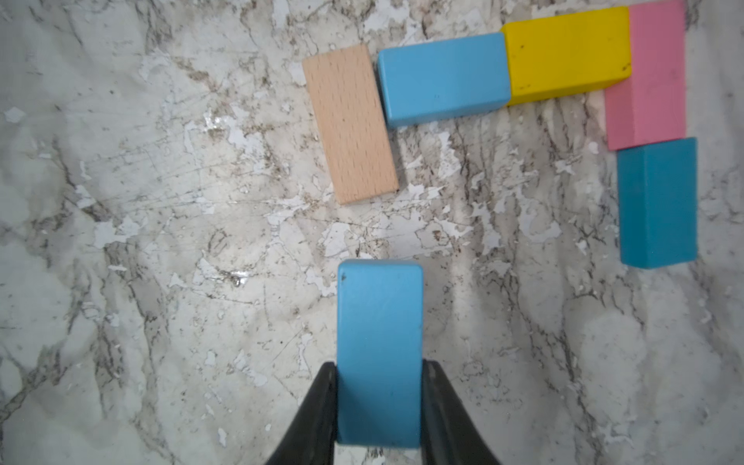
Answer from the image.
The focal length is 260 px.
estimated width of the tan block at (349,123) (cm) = 2.9
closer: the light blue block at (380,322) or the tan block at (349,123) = light blue block
